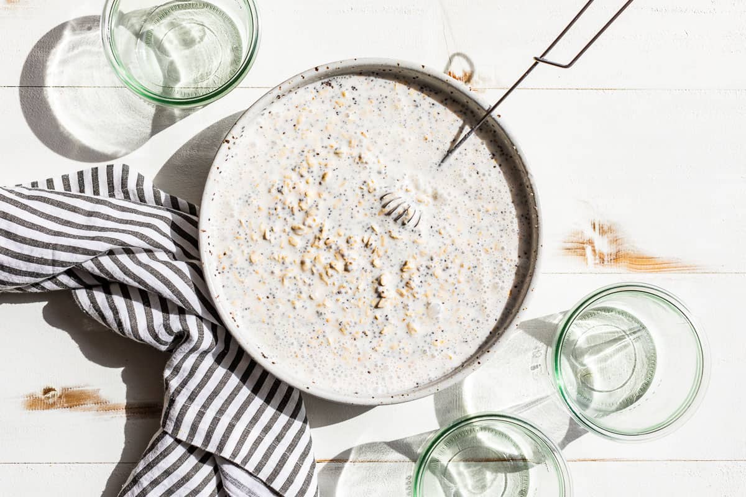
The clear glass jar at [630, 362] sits 683 millimeters from the camera.
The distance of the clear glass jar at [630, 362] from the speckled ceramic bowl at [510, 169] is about 181 millimeters.
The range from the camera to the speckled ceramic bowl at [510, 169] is 604 millimeters.
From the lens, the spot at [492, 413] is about 651 millimeters away.
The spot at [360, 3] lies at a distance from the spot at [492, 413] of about 294 millimeters.
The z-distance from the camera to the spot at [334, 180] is 597 millimeters.
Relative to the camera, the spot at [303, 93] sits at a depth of 598 millimeters.
